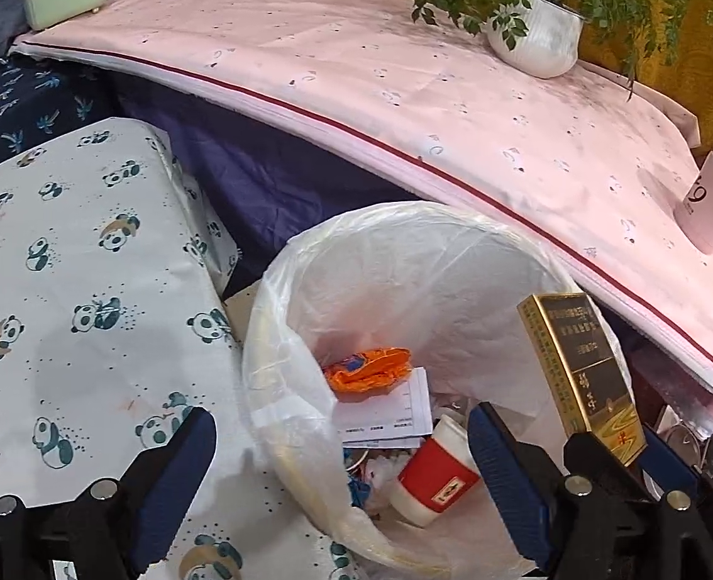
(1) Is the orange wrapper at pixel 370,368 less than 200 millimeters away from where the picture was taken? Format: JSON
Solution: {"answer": false}
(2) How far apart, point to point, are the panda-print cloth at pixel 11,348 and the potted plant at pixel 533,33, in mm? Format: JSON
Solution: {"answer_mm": 711}
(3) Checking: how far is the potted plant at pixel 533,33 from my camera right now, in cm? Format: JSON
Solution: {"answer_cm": 44.9}
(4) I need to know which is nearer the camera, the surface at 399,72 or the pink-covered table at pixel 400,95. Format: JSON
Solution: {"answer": "pink-covered table at pixel 400,95"}
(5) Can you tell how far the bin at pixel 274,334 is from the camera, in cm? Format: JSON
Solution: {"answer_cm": 20.0}
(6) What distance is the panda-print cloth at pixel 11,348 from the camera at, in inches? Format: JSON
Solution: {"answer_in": 6.8}
